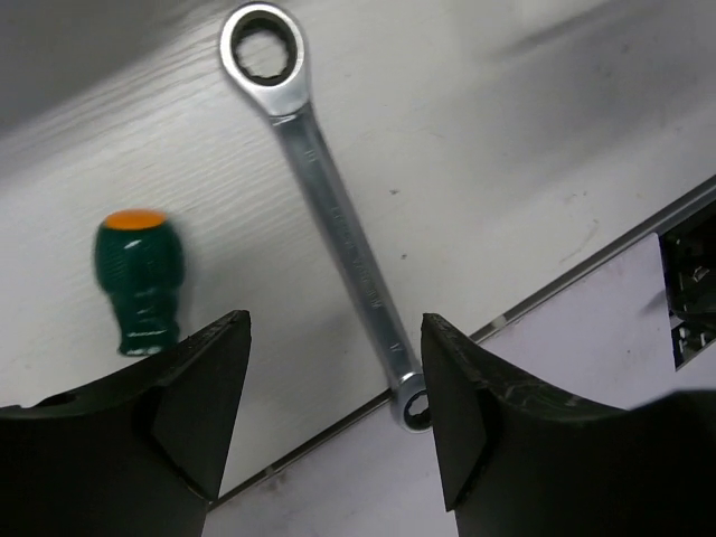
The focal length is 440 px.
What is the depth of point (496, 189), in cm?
24.3
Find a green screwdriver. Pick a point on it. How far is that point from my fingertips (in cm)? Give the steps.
Where the fingertips would meet: pixel (333, 322), depth ~ 14.9 cm
Green screwdriver: pixel (138, 281), depth ~ 17.1 cm
Ahead = object depth - fingertip depth = 17.1 - 14.9 = 2.2 cm
Right of the fingertips ~ -7.7 cm
Down from the fingertips ~ -1.3 cm
Total distance = sqrt(ahead**2 + right**2 + down**2) = sqrt(2.2**2 + (-7.7)**2 + (-1.3)**2) = 8.1 cm
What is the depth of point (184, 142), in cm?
18.8
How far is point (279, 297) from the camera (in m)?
0.22
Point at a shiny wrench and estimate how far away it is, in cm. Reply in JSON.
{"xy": [326, 201], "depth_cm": 21.1}
